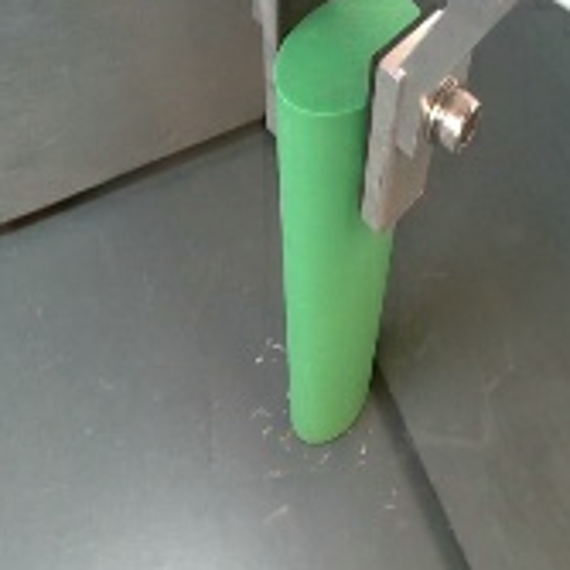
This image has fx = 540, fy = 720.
depth reading for pixel (411, 500): 234 mm
depth reading for pixel (196, 230): 296 mm
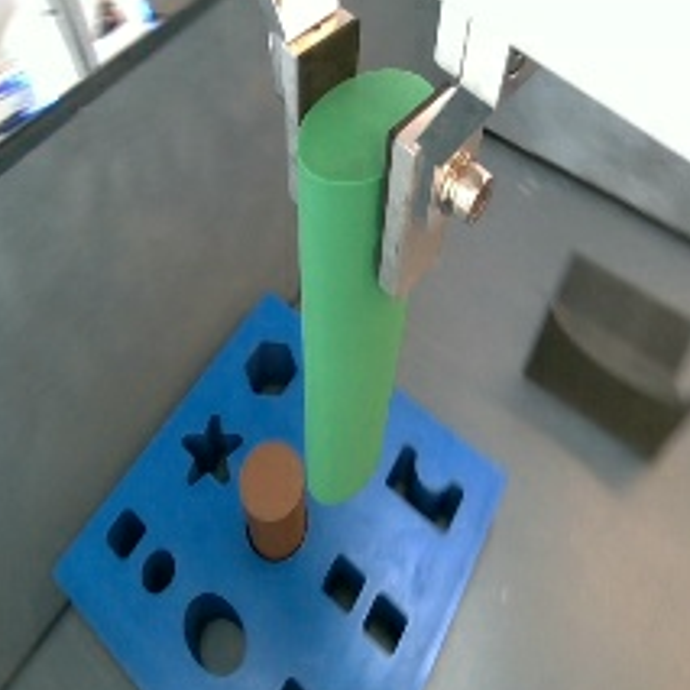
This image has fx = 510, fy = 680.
depth reading for pixel (82, 195): 380 mm
depth reading for pixel (14, 137): 356 mm
